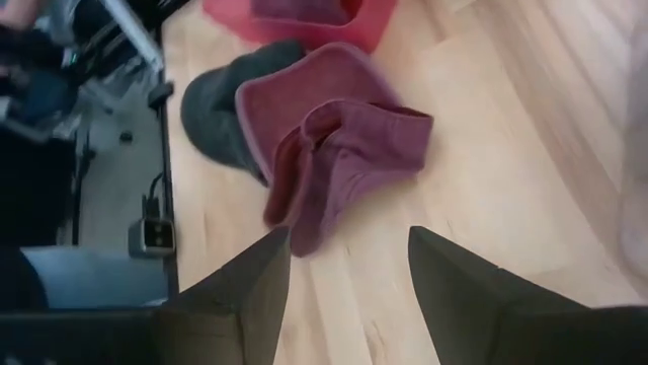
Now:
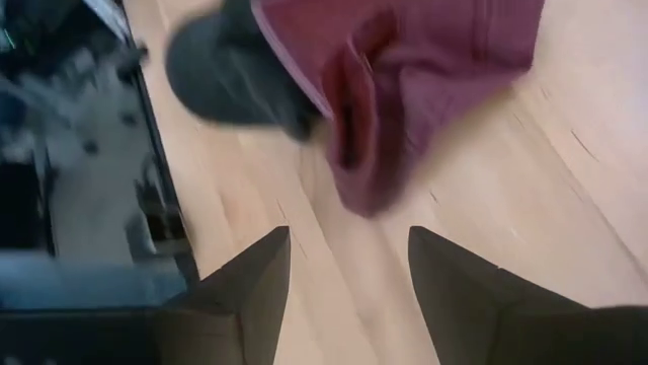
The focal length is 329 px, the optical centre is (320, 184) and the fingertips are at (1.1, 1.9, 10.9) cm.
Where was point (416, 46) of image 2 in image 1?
[351, 136]
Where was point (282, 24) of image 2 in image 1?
[257, 105]
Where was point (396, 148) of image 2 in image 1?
[323, 208]
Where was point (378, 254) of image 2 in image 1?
[302, 286]
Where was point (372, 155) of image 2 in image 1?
[297, 214]
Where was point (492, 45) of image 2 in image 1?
[397, 147]
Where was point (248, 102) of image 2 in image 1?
[231, 151]
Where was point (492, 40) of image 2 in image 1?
[396, 144]
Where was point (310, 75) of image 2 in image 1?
[266, 147]
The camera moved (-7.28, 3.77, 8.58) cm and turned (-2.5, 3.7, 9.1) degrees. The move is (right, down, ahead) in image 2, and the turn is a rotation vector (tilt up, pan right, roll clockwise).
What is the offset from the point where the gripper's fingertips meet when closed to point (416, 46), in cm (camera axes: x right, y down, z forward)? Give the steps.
In image 1: (351, 136)
Lens distortion: small
Corrected for the turn = (351, 136) rotated by (2.5, -3.7, -9.1) degrees = (321, 119)
Shift in x = 321 − 416 = -95 px
Pixels from centre = 321 − 320 = 1 px
Depth = (focal length × move right − pixels from centre × move ahead) / shift = (329 × (-7.28) − 1 × 8.58) / (-95) = (-2395.12 − 8.58) / (-95) = -2403.7 / (-95) = 25.3 cm
Right of the camera ≈ 7.5 cm
Down from the camera ≈ -10.8 cm
Offset = (right, down, depth) − fingertips = (7.5, -10.8, 25.3) − (1.1, 1.9, 10.9) = (6.4, -12.7, 14.4) cm
Would the fingertips close on that exact spot? no
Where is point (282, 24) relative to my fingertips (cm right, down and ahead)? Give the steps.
In image 1: (257, 105)
Lens distortion: small
Corrected for the turn = (257, 105) rotated by (2.5, -3.7, -9.1) degrees = (221, 101)
Shift in y = 101 − 24 = 77 px
Pixels from centre = 101 − 184 = -83 px
Depth = (focal length × move down − pixels from centre × move ahead) / shift = (329 × 3.77 − (-83) × 8.58) / 77 = (1240.33 − (-712.14)) / 77 = 1952.47 / 77 = 25.4 cm
Right of the camera = (x − centre x) × depth / focal length = (282 − 320) × 25.4 / 329 = -2.9 cm
Down from the camera = (y − centre y) × depth / focal length = (24 − 184) × 25.4 / 329 = -12.4 cm
Offset = (right, down, depth) − fingertips = (-2.9, -12.4, 25.4) − (1.1, 1.9, 10.9) = (-4.0, -14.3, 14.5) cm
Would the fingertips close on that exact spot? no
